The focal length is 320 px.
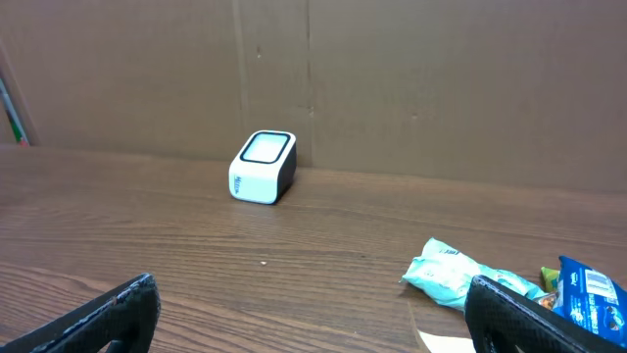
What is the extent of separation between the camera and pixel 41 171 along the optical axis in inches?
26.79

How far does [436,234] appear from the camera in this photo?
440 mm

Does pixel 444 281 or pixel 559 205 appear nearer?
pixel 444 281

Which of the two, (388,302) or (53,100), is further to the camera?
(53,100)

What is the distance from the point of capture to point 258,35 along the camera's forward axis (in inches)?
23.07

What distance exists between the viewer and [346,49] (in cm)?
55.6

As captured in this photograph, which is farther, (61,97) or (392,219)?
(61,97)

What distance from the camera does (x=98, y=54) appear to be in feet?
2.27

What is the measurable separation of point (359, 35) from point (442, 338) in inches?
18.26

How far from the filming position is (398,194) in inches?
21.56

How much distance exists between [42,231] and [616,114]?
0.89 meters

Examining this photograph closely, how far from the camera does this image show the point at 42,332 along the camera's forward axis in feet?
0.20

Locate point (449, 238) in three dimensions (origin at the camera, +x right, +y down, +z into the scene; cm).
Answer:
(18.8, 8.6, 42.9)

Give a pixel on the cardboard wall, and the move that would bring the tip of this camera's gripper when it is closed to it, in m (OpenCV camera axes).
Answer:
[392, 88], offset (0.145, -0.188, 0.470)

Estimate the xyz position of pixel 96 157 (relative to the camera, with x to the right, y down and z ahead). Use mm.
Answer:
(-509, -42, 750)

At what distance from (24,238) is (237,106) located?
0.40 metres

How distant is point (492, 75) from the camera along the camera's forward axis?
0.51 m

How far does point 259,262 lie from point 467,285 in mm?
234
